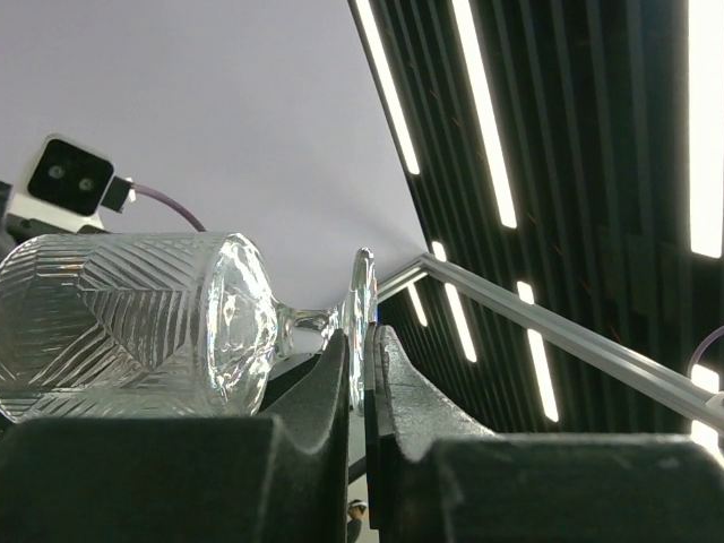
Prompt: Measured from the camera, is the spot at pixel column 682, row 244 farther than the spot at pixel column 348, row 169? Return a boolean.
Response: True

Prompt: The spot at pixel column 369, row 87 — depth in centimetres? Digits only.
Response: 86

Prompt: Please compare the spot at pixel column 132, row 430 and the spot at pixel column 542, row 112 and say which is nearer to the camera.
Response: spot at pixel column 132, row 430

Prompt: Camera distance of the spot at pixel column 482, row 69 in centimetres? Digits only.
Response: 218

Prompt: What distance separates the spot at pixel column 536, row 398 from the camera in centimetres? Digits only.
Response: 340

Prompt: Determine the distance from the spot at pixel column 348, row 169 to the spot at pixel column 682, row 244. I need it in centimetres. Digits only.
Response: 152

